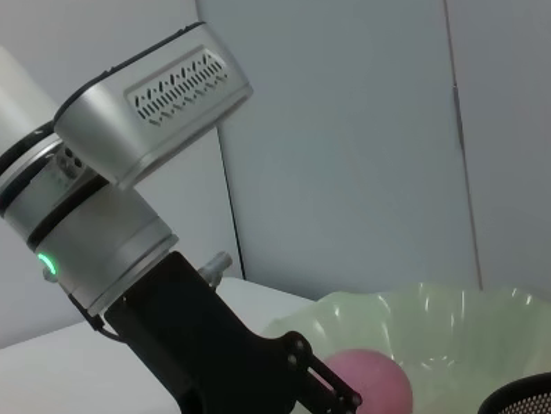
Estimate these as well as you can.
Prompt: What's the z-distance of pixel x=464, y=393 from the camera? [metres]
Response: Approx. 0.594m

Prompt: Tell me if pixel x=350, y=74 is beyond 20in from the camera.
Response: Yes

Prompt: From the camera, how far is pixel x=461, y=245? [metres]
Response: Approx. 0.672m

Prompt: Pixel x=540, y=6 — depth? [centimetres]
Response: Approx. 54.5cm

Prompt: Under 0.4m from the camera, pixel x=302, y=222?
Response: No

